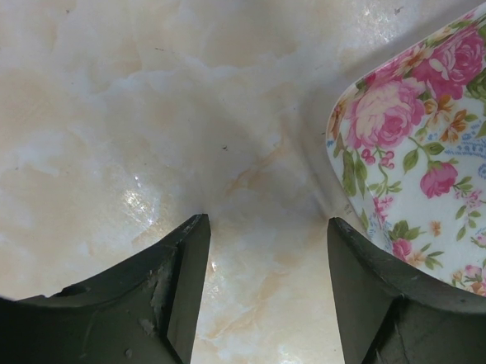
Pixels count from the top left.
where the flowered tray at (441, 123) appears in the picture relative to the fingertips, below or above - Above.
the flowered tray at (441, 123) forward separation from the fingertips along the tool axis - 27 millimetres.
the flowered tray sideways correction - 70 millimetres right.
